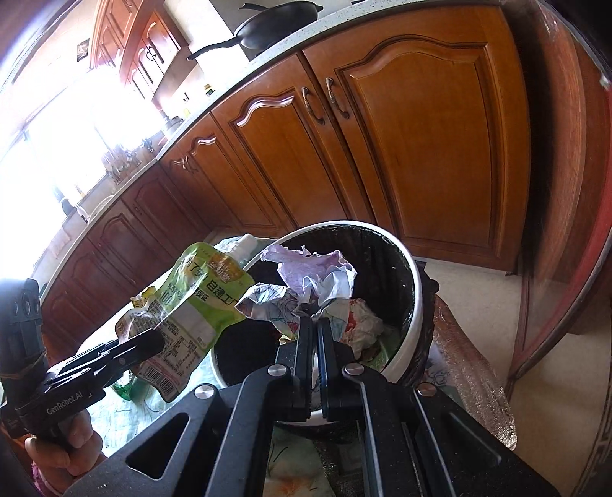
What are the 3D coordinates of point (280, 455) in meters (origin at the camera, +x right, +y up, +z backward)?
(-0.027, -0.173, -0.157)

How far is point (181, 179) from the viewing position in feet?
4.09

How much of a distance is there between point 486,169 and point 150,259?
1.79m

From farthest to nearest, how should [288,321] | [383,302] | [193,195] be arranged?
[193,195] > [383,302] > [288,321]

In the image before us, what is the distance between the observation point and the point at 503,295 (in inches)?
20.46

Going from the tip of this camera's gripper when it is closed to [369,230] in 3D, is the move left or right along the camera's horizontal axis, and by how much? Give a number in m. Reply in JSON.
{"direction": "right", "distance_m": 0.057}

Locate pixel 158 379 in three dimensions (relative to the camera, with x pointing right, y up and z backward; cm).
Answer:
(-11.7, -9.0, -13.7)

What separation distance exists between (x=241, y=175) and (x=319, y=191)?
0.37 meters

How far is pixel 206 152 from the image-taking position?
2.903 feet

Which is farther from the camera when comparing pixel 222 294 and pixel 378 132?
pixel 378 132

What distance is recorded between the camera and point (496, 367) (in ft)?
1.37

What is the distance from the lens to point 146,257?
4.361ft

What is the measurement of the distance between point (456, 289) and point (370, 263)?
1.776 ft

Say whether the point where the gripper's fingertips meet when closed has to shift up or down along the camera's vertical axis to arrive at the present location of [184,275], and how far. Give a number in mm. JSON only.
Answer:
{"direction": "up", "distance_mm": 26}

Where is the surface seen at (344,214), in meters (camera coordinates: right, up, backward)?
(0.113, 0.158, -0.766)

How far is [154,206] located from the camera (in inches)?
51.36

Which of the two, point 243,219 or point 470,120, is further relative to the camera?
point 243,219

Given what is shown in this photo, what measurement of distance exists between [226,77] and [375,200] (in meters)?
0.95

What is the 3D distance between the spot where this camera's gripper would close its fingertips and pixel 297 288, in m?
0.02

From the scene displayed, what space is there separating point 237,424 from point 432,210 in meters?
0.64

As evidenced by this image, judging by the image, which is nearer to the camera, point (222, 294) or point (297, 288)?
point (297, 288)

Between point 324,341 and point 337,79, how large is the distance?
0.54m

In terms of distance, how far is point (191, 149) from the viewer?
931 millimetres

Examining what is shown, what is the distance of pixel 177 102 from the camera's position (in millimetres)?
1452

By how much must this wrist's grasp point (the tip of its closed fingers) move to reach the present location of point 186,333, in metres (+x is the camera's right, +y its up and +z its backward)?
(-0.093, -0.016, -0.022)

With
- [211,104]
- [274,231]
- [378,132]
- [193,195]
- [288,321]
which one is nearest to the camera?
[288,321]

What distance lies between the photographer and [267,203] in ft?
3.16
